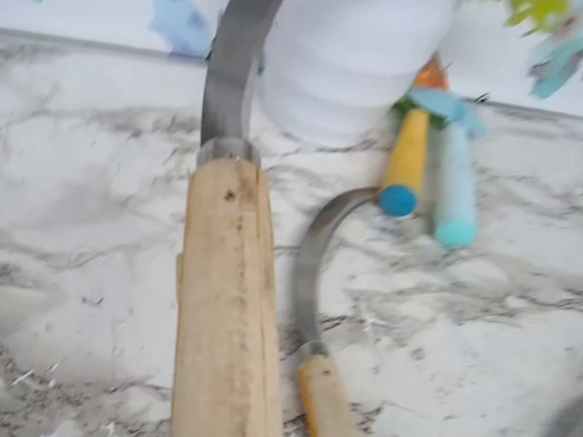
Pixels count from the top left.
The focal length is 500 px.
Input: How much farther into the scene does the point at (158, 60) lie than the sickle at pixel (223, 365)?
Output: Approx. 34.1 centimeters
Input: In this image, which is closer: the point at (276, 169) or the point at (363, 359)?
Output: The point at (363, 359)
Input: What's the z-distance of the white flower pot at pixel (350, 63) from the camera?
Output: Approx. 33.7 centimeters
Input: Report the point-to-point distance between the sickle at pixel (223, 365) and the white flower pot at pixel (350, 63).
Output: Approx. 27.4 centimeters
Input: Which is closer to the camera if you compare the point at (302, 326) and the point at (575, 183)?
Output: The point at (302, 326)
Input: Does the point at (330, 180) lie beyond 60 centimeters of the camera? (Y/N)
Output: N
